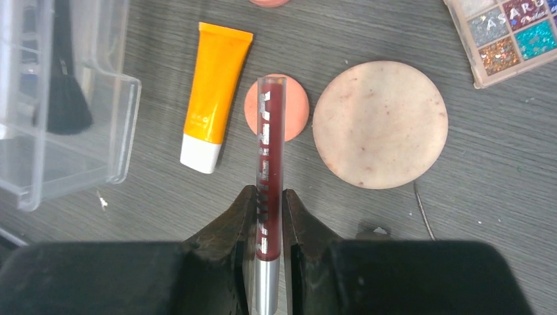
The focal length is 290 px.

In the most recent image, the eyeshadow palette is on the right.
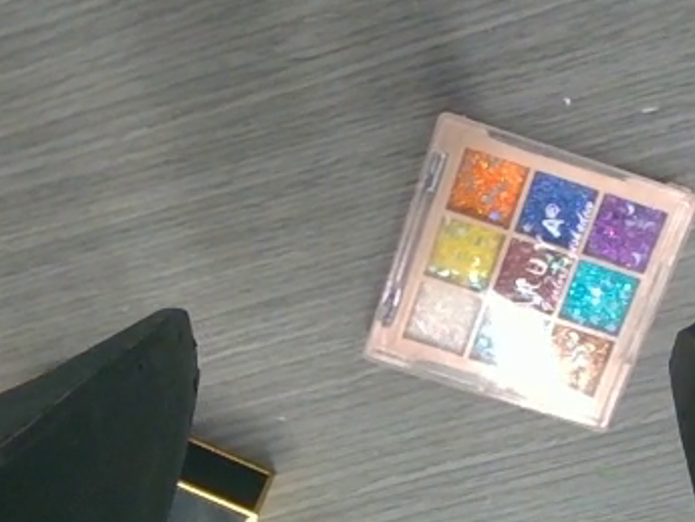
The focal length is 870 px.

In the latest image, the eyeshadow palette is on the right.
